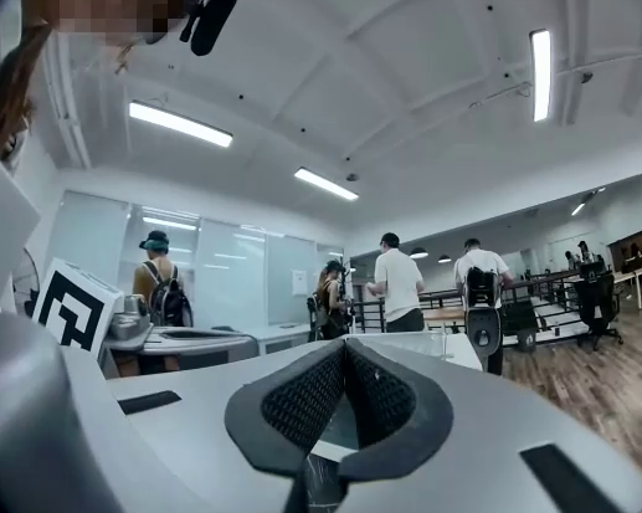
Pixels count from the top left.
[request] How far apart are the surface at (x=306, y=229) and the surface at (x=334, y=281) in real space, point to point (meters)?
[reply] 1.93
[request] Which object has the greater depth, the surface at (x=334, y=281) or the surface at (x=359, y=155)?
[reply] surface at (x=359, y=155)
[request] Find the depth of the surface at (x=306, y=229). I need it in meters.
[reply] 3.88
